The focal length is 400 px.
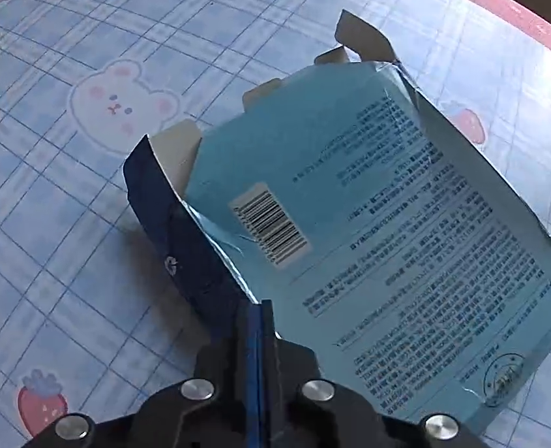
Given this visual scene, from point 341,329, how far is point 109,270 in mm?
100

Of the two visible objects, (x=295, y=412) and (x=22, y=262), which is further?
(x=22, y=262)

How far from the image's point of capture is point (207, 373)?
89mm

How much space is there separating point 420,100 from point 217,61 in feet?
0.38

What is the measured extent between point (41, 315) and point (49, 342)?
0.042 ft

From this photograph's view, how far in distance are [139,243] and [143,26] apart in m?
0.14

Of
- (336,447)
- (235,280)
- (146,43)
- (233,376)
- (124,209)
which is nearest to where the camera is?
(336,447)

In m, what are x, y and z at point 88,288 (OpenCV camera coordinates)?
(-0.081, 0.029, 0.160)

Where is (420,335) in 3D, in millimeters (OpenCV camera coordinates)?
(53, 41, 137)

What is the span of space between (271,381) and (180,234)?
0.08 metres

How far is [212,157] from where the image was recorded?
15.9 centimetres

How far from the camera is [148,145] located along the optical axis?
15.7cm

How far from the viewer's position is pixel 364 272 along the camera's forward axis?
0.481 feet

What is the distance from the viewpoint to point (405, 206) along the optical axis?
0.15 meters

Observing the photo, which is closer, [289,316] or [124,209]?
[289,316]

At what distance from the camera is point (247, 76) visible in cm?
20.9

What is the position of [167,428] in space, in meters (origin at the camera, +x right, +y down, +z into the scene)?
(-0.020, 0.038, 0.066)

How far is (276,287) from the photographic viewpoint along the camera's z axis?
0.480ft

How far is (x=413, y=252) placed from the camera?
147mm

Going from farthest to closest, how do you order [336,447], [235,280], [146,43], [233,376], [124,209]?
1. [146,43]
2. [124,209]
3. [235,280]
4. [233,376]
5. [336,447]

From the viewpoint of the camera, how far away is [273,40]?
0.727 ft

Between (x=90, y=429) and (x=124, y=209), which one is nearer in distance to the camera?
(x=90, y=429)

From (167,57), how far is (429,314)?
0.19m
